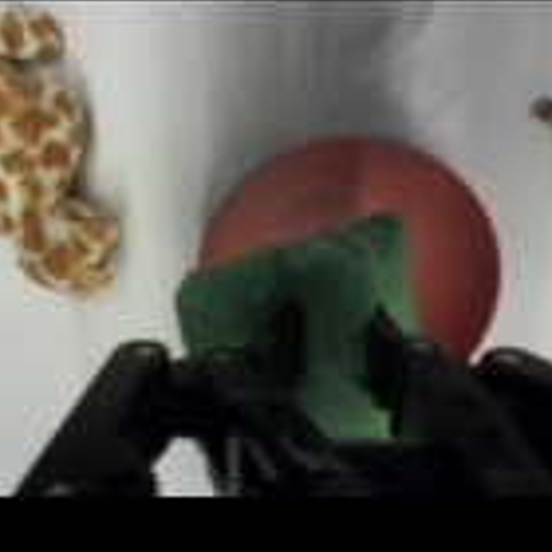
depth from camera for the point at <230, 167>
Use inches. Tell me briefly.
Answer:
The camera is separated from the point at <230, 167> by 12.4 inches.
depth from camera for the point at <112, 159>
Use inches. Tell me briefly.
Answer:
The camera is separated from the point at <112, 159> by 12.3 inches.
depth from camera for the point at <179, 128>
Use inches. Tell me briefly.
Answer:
The camera is separated from the point at <179, 128> by 12.1 inches.
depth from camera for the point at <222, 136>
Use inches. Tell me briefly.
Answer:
The camera is separated from the point at <222, 136> by 12.2 inches.
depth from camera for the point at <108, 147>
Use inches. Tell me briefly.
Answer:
The camera is separated from the point at <108, 147> by 12.2 inches.
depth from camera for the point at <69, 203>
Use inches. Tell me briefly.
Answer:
The camera is separated from the point at <69, 203> by 11.0 inches.
